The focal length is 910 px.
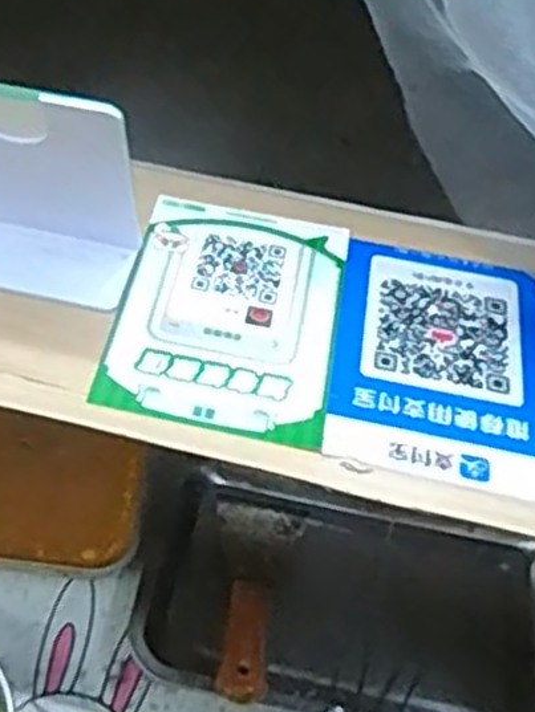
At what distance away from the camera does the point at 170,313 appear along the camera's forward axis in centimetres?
53.0

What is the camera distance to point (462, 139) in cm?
56.2

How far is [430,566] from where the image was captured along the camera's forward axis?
75.5 centimetres

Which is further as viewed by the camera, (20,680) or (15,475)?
(15,475)

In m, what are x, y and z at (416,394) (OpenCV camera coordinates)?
(0.080, 0.021, 0.517)

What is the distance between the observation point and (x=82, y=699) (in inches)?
25.08

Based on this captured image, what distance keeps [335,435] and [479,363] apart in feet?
0.34

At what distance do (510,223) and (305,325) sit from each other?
0.16m

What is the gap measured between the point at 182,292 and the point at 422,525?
0.32 metres

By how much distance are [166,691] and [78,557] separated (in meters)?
0.11

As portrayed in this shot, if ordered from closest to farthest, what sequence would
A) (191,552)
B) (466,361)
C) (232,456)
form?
(232,456)
(466,361)
(191,552)

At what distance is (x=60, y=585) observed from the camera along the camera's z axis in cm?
68.8

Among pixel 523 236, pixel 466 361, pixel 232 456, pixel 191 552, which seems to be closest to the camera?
pixel 232 456

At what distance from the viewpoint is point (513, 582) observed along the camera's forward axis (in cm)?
76.4

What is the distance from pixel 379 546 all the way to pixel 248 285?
0.953ft

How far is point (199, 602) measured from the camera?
0.68 m

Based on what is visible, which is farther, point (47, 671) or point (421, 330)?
point (47, 671)

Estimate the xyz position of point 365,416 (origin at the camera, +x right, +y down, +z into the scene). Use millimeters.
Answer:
(51, 32, 500)

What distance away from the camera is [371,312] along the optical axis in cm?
55.2

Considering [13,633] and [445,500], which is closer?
[445,500]

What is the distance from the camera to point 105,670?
652 millimetres

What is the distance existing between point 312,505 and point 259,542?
0.177 ft

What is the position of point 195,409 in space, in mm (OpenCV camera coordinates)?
(-39, 28, 488)
